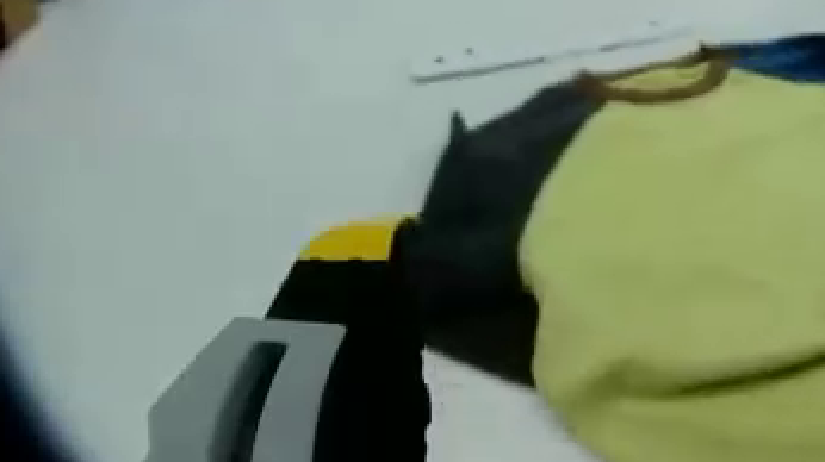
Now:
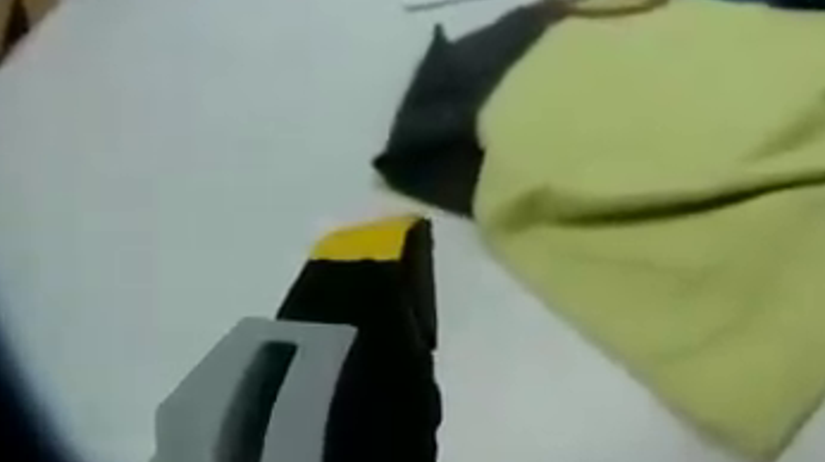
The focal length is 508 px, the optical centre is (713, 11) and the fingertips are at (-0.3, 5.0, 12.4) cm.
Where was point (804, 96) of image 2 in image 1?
out of view
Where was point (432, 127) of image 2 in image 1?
[466, 261]
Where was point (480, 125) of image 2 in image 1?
[524, 256]
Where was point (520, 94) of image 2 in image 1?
[569, 210]
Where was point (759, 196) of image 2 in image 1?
out of view
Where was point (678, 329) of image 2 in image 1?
out of view
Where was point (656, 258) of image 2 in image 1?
[770, 428]
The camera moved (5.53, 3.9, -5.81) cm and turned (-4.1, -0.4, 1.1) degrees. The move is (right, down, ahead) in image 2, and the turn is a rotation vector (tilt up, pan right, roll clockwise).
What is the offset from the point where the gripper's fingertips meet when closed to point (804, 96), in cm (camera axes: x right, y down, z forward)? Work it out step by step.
In image 1: out of view, so can't triangulate
Estimated depth ~ 34.4 cm
Right of the camera ~ 6.3 cm
Down from the camera ~ 5.9 cm
From the fingertips = (right, down, depth) - fingertips = (6.3, 5.9, 34.4) - (-0.3, 5.0, 12.4) = (6.6, 0.9, 22.0) cm
Between the fingers? no
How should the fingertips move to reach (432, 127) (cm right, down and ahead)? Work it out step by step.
In image 1: (466, 261)
Lens distortion: too large to triangulate
Estimated depth ~ 27.6 cm
Right of the camera ~ -17.6 cm
Down from the camera ~ 7.2 cm
From the fingertips = (right, down, depth) - fingertips = (-17.6, 7.2, 27.6) - (-0.3, 5.0, 12.4) = (-17.3, 2.2, 15.2) cm
Between the fingers? no
